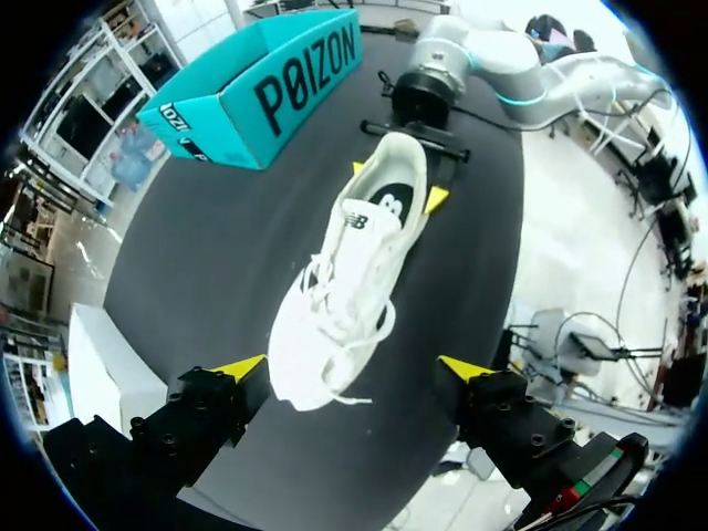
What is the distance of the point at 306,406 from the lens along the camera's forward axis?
196 mm

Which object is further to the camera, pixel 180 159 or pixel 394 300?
pixel 180 159

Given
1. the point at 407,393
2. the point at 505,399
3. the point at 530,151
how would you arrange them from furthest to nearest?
1. the point at 530,151
2. the point at 407,393
3. the point at 505,399

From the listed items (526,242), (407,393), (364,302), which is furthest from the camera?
(526,242)

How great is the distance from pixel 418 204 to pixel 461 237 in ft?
0.37

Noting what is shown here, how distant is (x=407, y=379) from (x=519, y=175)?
1.215ft

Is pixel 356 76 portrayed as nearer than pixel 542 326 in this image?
Yes

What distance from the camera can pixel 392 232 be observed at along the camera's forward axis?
17.6 centimetres

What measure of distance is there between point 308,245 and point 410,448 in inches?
11.41

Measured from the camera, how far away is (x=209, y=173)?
333 millimetres

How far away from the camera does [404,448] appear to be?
22.3 centimetres

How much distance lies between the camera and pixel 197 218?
31.1 centimetres

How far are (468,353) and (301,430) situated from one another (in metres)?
0.23

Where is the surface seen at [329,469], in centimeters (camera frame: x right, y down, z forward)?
(-3.3, 25.4, 21.9)

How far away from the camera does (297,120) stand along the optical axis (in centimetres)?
32.6

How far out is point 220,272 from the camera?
286mm

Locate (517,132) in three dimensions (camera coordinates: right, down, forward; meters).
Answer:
(0.335, -0.288, 0.331)

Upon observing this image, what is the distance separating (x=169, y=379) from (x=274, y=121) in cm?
43.1

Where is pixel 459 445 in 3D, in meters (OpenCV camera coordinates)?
(0.446, 0.740, 0.717)

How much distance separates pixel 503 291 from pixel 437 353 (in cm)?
12.1

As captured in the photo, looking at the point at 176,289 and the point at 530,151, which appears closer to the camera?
the point at 176,289

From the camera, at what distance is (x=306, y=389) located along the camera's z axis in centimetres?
19.4

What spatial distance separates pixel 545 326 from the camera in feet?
2.30
